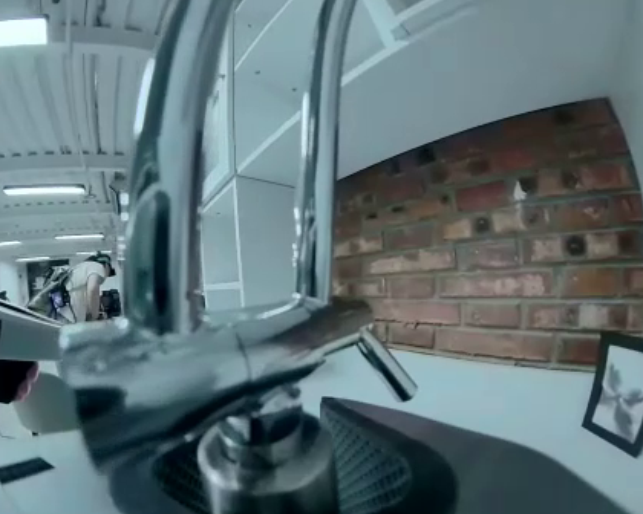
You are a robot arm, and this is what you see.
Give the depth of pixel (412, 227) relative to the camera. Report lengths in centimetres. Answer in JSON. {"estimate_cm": 53.0}
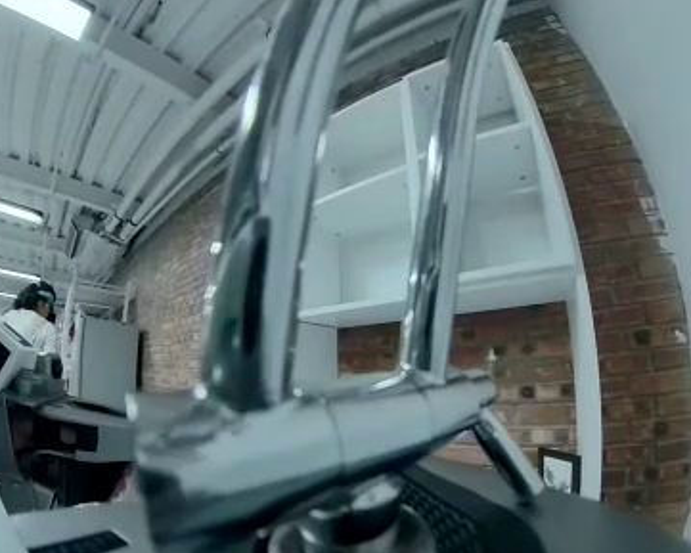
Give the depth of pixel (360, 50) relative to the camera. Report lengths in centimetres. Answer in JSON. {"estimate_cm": 121.8}
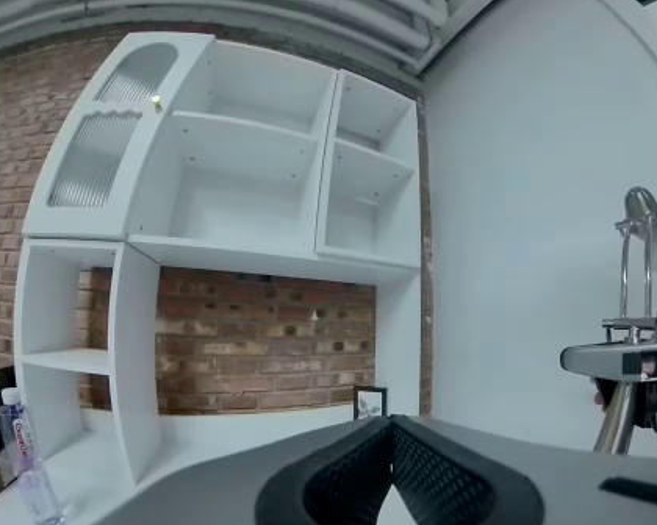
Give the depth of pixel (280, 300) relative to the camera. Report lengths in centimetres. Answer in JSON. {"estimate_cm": 79.0}
